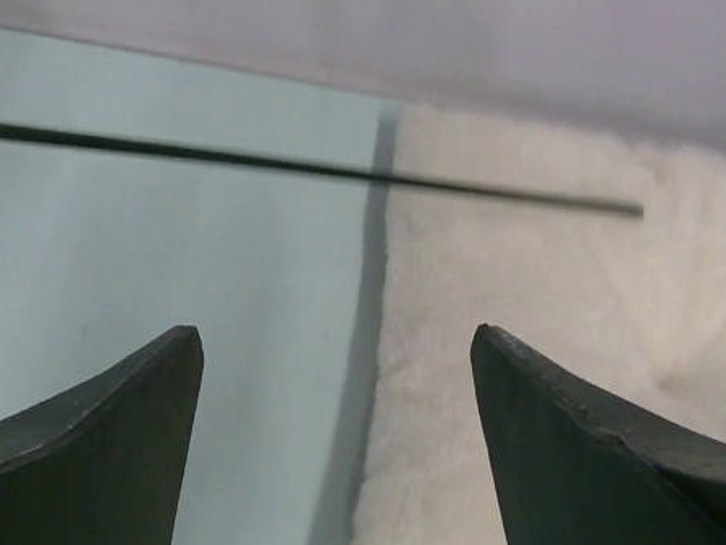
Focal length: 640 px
Of the two, the pale blue-green counter at (12, 235) and the cream fluffy rectangular pillow at (544, 298), the one nearest the camera is the cream fluffy rectangular pillow.
Comparing how far the point at (75, 20) and the point at (489, 235) are from the camera, the farther is the point at (75, 20).
Along the camera's viewing axis, the point at (117, 540) is 9 centimetres out.
By my estimate, the thin black pole at (222, 157) is 46 centimetres from the camera.
Measured from the camera, the point at (678, 254) is 37 centimetres away.
